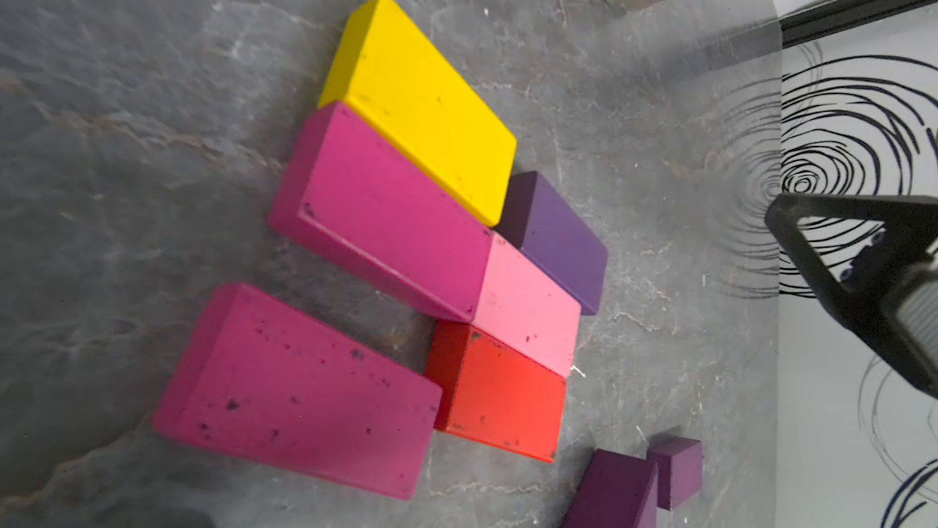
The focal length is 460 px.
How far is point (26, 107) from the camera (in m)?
0.076
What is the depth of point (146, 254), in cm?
8.8
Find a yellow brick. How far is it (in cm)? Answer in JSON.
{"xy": [393, 78], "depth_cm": 11.5}
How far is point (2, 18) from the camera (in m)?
0.074
